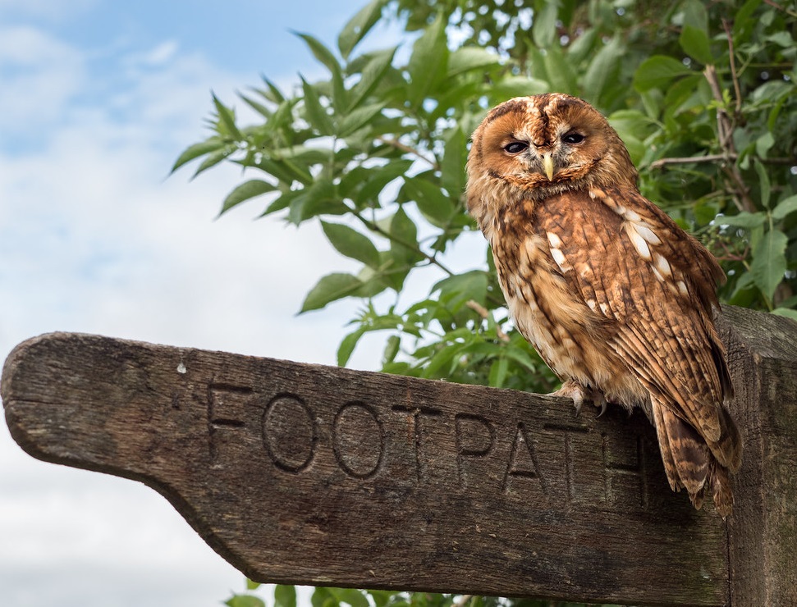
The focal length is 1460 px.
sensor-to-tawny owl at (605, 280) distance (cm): 116.6
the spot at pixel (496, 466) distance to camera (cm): 107.6
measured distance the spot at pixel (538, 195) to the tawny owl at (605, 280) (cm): 13.2
